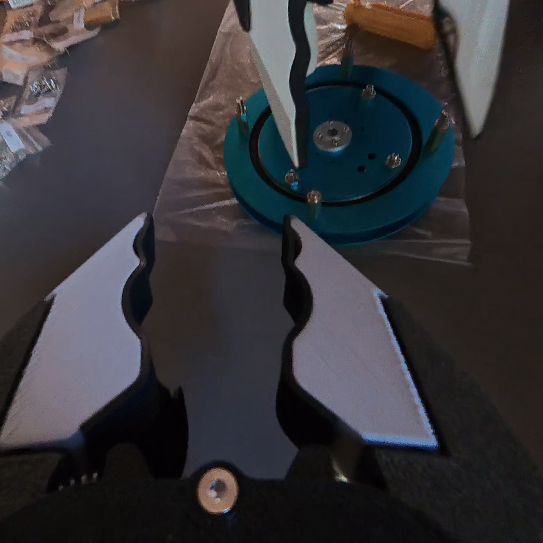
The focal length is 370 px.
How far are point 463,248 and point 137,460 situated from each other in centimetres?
19.1

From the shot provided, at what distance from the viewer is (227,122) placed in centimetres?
25.0

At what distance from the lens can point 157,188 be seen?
0.757 ft

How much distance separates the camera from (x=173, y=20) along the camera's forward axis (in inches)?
11.97

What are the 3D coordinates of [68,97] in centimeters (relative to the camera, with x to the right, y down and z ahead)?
(-17.0, -14.5, 27.5)

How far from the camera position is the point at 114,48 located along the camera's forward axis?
0.29 metres

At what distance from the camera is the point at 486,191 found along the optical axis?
21.5 centimetres

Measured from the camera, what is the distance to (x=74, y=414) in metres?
0.06

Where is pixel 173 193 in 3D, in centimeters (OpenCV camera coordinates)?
(-6.6, -5.1, 22.8)

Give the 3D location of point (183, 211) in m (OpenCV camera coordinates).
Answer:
(-0.057, -0.039, 0.223)

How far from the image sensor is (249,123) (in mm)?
215

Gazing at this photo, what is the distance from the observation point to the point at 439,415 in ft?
0.24

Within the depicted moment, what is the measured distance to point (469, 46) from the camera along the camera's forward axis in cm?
13.4
